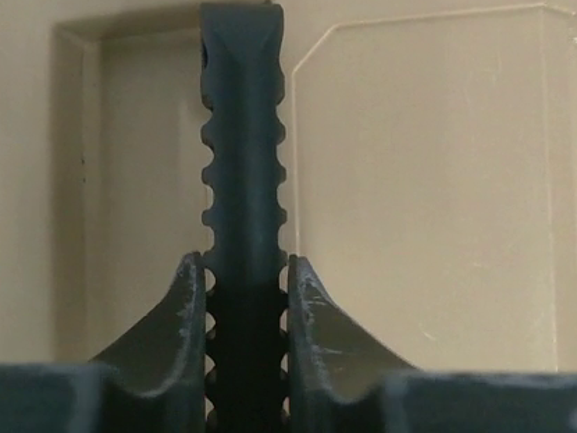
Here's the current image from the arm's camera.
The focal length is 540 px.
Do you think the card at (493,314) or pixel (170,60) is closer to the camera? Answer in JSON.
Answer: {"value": null}
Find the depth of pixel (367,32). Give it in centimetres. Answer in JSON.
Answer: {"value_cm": 16.0}
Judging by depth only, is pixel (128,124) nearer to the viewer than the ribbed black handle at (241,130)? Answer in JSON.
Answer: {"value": false}
